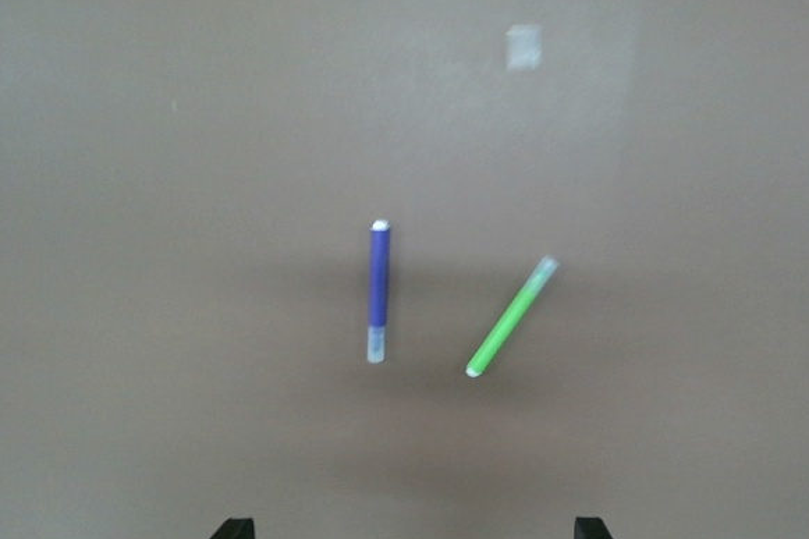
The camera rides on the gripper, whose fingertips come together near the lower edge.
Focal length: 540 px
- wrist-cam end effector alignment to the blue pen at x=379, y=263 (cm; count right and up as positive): (-5.4, 9.0)
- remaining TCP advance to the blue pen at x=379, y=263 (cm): 33.7
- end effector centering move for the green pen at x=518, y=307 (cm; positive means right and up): (7.2, 5.1)
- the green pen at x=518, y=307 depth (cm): 49.4
